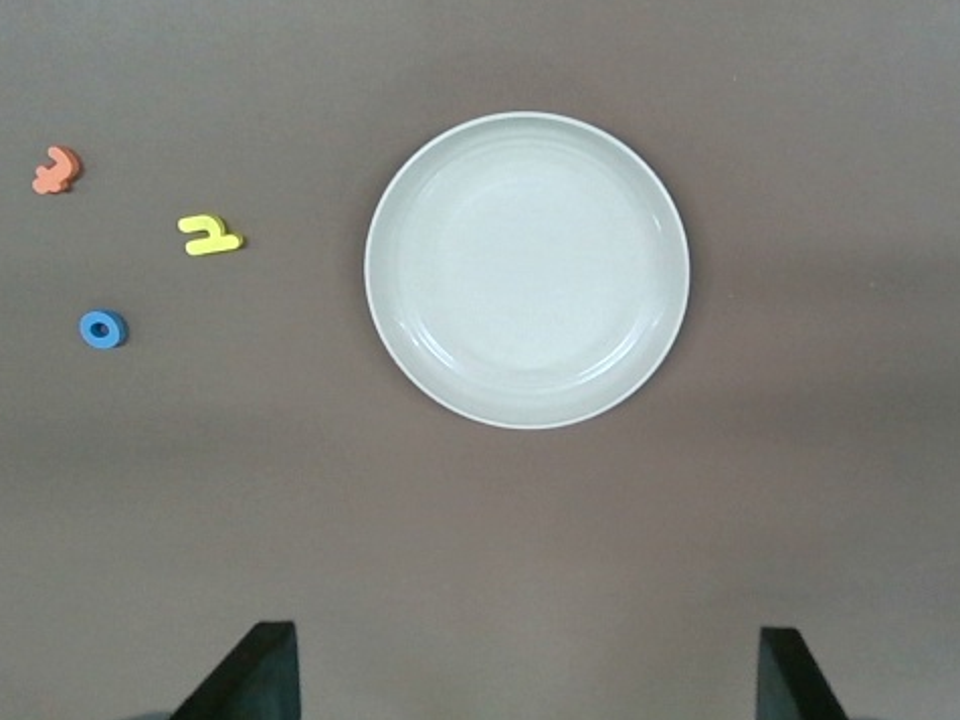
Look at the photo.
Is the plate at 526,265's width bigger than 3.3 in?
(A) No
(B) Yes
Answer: B
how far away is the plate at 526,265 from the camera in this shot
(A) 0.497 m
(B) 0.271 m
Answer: A
